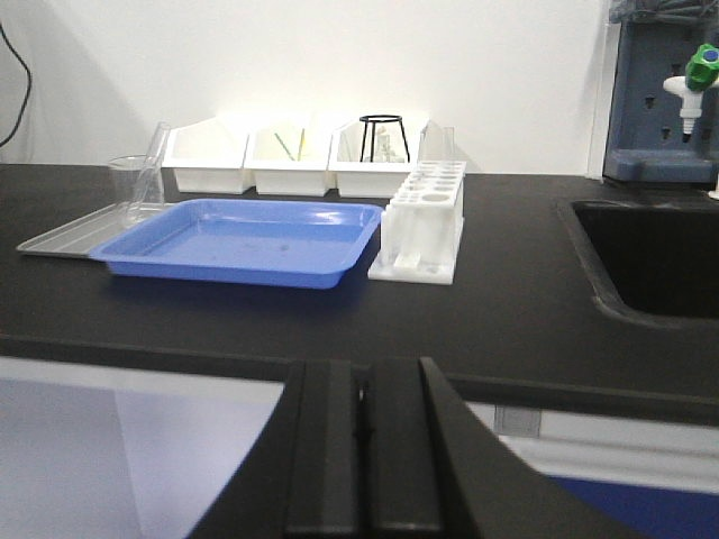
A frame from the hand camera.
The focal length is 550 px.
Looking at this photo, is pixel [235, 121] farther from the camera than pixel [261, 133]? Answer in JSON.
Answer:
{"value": true}
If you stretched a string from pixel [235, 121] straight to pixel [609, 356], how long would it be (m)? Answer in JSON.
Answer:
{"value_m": 0.955}
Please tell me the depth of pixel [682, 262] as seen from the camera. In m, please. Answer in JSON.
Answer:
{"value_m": 0.906}
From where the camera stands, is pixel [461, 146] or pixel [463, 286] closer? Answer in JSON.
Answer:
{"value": "pixel [463, 286]"}
